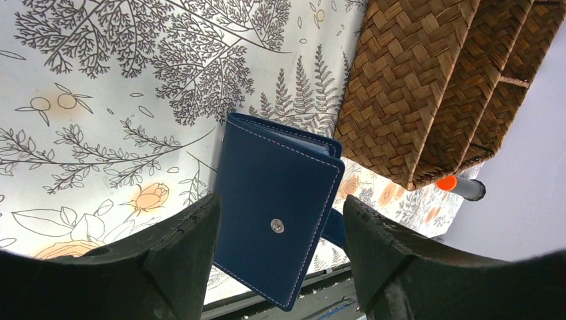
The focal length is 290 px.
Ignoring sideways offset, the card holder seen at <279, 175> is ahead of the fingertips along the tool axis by 0.018 metres.
